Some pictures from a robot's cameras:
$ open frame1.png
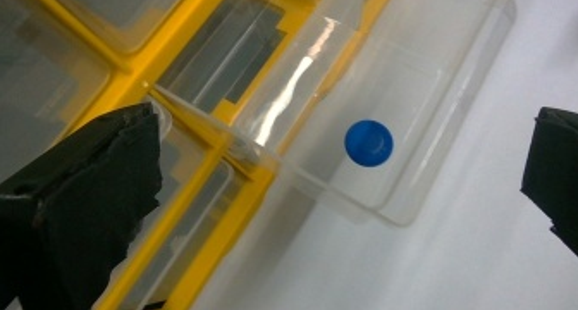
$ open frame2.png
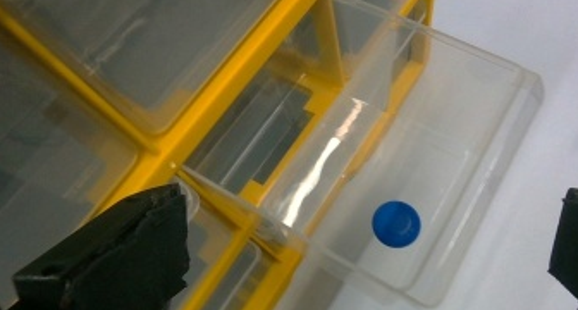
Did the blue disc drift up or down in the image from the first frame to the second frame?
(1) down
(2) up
(1)
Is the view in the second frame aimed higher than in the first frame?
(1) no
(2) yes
(2)
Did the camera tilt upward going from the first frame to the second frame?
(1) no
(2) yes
(2)
